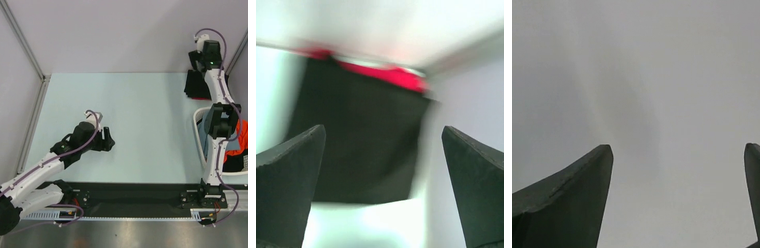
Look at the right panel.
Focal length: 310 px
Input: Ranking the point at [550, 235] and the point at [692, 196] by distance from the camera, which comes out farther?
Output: The point at [692, 196].
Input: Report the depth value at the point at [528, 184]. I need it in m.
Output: Around 0.253 meters.
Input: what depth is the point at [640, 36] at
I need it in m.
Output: Around 0.271 meters.
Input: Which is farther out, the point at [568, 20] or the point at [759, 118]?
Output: The point at [759, 118].
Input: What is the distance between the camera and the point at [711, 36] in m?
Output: Around 0.285 meters.
